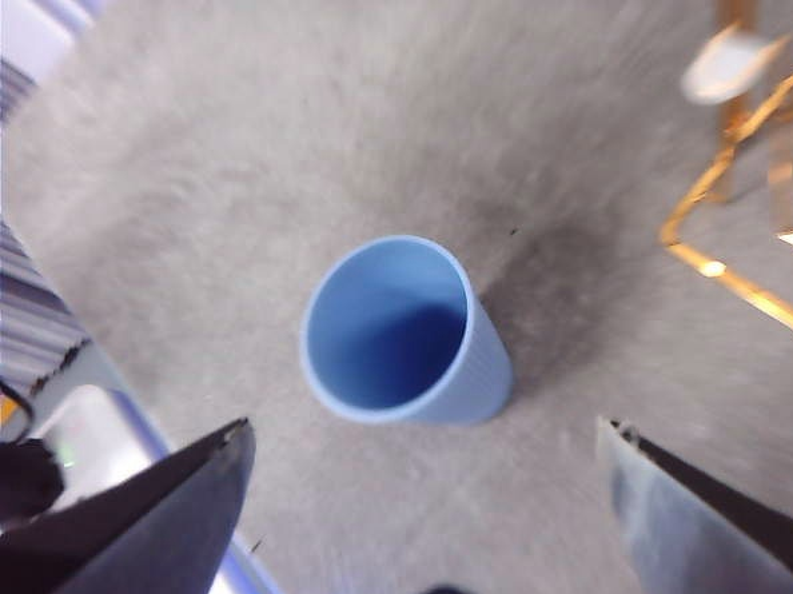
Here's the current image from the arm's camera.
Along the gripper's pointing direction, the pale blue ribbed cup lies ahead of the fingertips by 192 mm.
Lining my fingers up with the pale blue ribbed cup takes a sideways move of 21 mm to the left.
